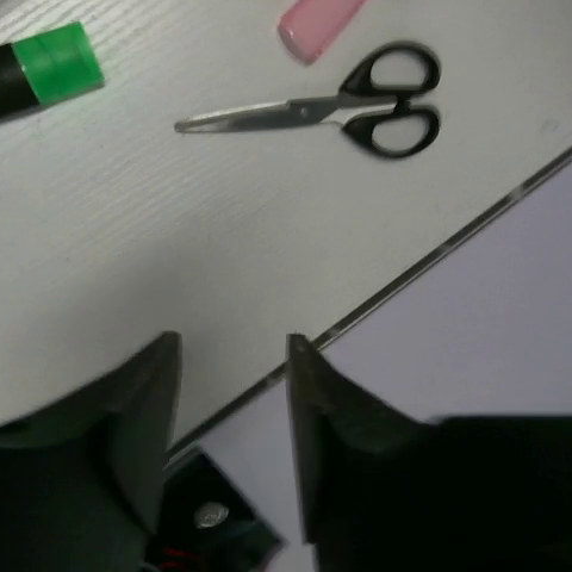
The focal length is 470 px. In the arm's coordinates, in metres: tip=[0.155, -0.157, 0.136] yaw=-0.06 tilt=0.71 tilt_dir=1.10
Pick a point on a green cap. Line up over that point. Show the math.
Green cap: at (57, 58)
Spot straight below the gripper: (169, 268)
Gap right in the picture ≈ -0.049 m
Gap up in the picture ≈ 0.102 m
Picture right, in the arm's axes = (cos(yaw), sin(yaw)) = (cos(-0.06), sin(-0.06)) = (0.998, -0.060)
Picture up, in the arm's axes = (-sin(yaw), cos(yaw)) = (0.060, 0.998)
Move = gap right × picture right + gap up × picture up = -0.049 × (0.998, -0.060) + 0.102 × (0.060, 0.998) = (-0.043, 0.105) m
Goal = tip + move = (0.155, -0.157) + (-0.043, 0.105) = (0.112, -0.052) m
Distance to move = √((-0.043)² + 0.105²) = 0.113 m
Lined up already (within 0.02 m)? 0.113 ≥ 0.02, so no
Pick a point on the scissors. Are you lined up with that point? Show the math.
Scissors: at (359, 92)
Spot straight below the gripper: (169, 268)
Gap right in the picture ≈ 0.108 m
Gap up in the picture ≈ 0.098 m
Picture right, in the arm's axes = (cos(yaw), sin(yaw)) = (cos(-0.06), sin(-0.06)) = (0.998, -0.060)
Picture up, in the arm's axes = (-sin(yaw), cos(yaw)) = (0.060, 0.998)
Move = gap right × picture right + gap up × picture up = 0.108 × (0.998, -0.060) + 0.098 × (0.060, 0.998) = (0.114, 0.091) m
Goal = tip + move = (0.155, -0.157) + (0.114, 0.091) = (0.269, -0.066) m
Distance to move = √(0.114² + 0.091²) = 0.146 m
Lined up (within 0.02 m)? 0.146 ≥ 0.02, so no
